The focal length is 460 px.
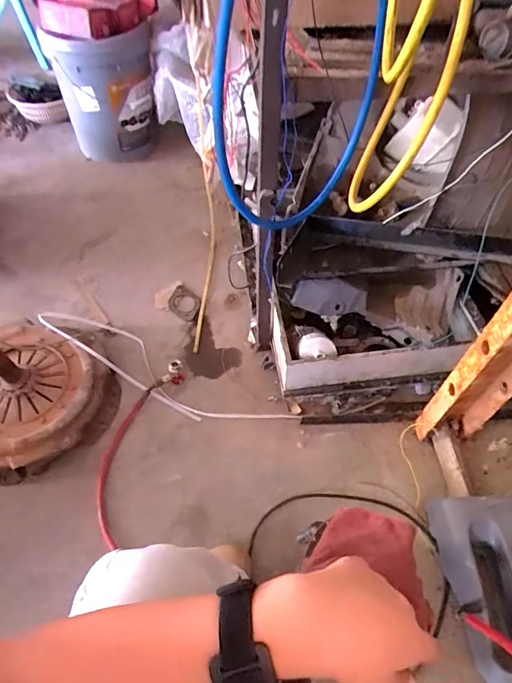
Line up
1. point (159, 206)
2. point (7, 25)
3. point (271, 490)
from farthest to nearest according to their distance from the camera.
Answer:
point (7, 25) > point (159, 206) > point (271, 490)

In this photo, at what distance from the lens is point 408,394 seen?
1.00m

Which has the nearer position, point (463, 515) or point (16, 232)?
point (463, 515)

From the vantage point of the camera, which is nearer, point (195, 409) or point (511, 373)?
point (511, 373)

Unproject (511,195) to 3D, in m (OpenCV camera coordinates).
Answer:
(0.518, -0.296, 0.929)

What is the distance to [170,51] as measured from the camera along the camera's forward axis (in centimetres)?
139.9

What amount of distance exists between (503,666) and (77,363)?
0.92 metres

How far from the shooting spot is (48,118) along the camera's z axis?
5.490 ft

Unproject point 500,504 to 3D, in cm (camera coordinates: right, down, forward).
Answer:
(41.4, 27.6, 77.7)

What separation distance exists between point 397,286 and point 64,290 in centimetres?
81.0

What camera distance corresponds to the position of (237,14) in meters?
0.64

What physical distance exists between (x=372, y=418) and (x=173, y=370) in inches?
17.09

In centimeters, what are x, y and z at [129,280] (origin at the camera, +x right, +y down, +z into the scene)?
(-33.6, -16.3, 121.6)

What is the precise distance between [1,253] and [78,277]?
0.39m

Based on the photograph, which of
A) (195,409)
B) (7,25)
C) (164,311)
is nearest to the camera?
(195,409)

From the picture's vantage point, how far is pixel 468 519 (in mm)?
783

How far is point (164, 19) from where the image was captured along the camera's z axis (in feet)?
4.66

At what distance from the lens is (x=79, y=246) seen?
4.606 feet

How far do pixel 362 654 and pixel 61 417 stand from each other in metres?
0.79

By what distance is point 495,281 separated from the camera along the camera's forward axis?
36.56 inches

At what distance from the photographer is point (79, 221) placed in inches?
55.41

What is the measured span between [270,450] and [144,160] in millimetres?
1128
